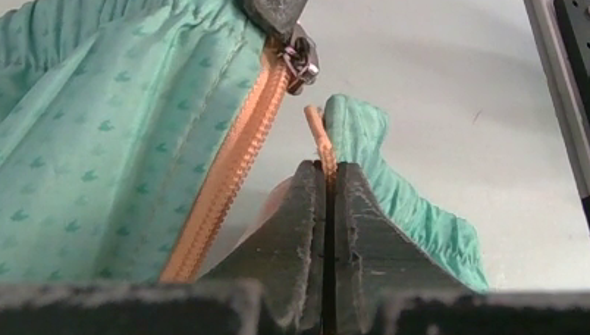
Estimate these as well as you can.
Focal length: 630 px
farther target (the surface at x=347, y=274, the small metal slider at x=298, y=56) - the small metal slider at x=298, y=56
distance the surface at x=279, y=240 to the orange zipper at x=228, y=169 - 3 cm
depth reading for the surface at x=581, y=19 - 47 cm
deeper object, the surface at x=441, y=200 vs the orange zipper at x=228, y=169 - the surface at x=441, y=200
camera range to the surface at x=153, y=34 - 13 cm
